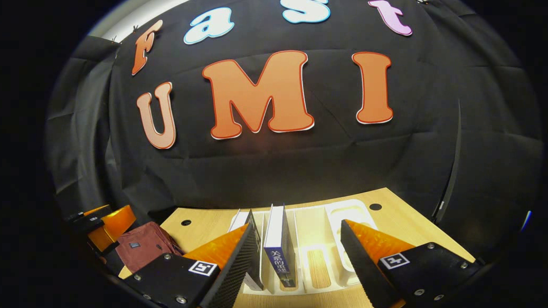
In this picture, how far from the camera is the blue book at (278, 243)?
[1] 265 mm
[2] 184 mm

1

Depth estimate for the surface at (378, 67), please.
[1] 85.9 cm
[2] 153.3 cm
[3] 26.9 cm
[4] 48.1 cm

4

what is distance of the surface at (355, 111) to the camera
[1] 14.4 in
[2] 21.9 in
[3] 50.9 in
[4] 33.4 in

2

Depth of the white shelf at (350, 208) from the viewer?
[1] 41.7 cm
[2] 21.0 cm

1

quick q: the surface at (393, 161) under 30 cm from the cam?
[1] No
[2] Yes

1

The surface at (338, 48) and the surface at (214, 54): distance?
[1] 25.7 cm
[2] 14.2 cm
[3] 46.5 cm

3

